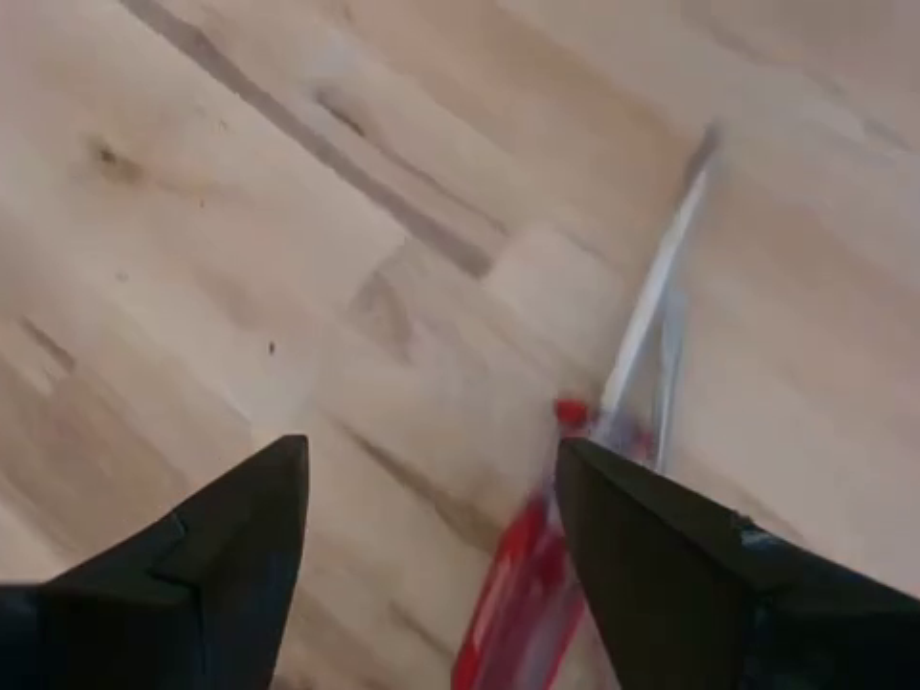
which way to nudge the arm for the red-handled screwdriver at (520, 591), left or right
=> Right, that's it.
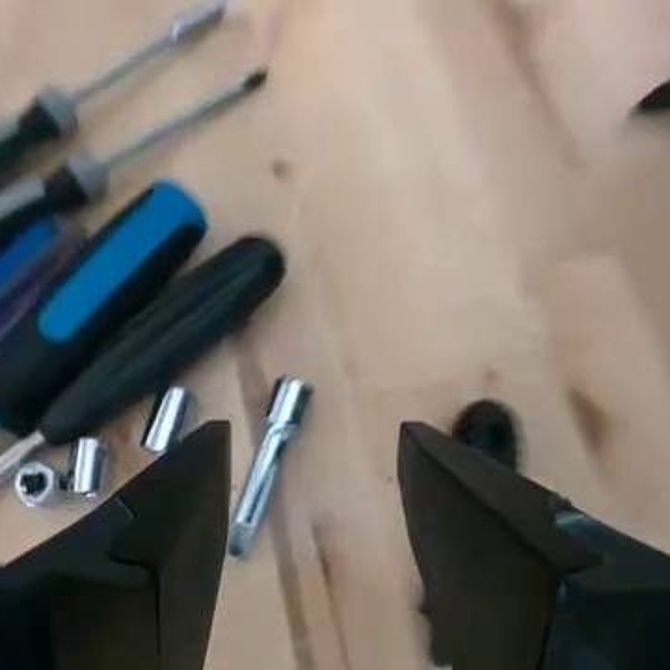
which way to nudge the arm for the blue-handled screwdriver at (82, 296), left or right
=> Left, that's it.
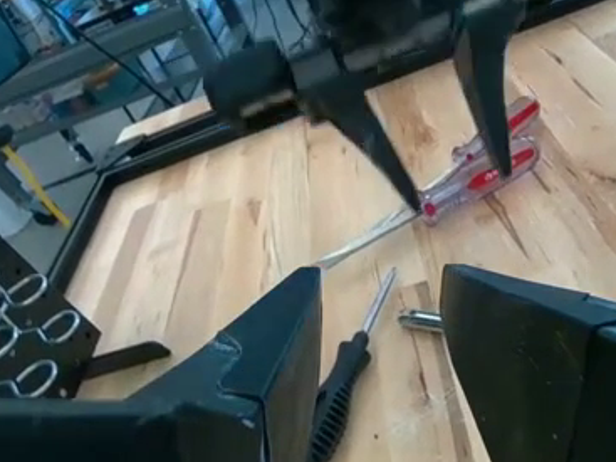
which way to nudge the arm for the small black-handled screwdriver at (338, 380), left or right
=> Left, that's it.
